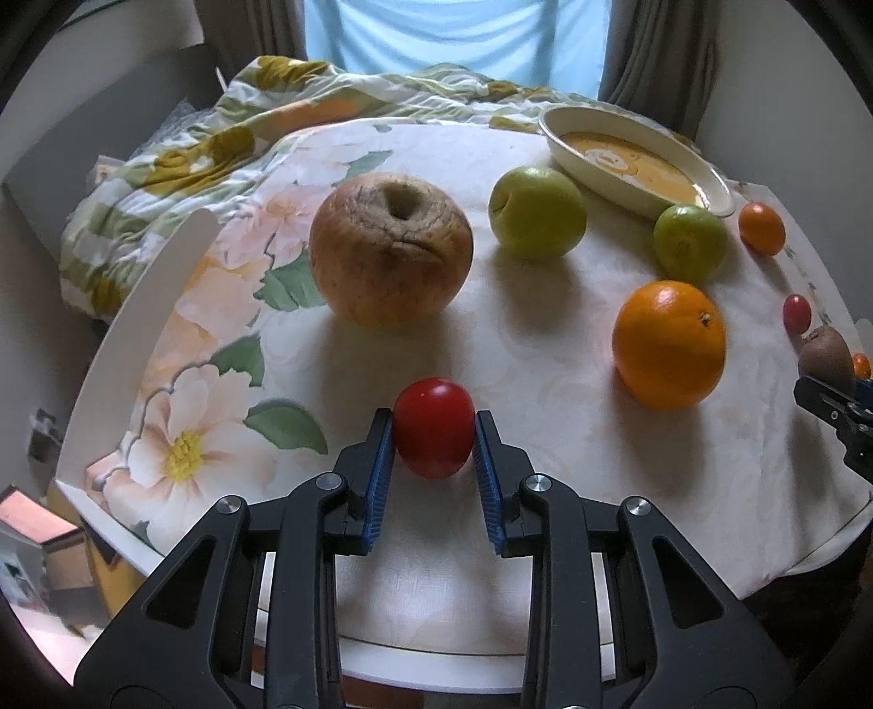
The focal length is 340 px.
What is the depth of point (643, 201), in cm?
18.6
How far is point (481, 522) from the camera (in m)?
0.11
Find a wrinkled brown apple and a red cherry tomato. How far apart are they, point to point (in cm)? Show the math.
Wrinkled brown apple: pixel (390, 248), depth ≈ 11.2 cm
Red cherry tomato: pixel (434, 434), depth ≈ 10.0 cm
Difference in the image plane ≈ 6.2 cm
Depth difference = 11.2 − 10.0 = 1.2 cm
Distance = √(difference in the image plane² + depth difference²) = √(6.2² + 1.2²) = 6.3 cm
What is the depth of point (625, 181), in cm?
18.2
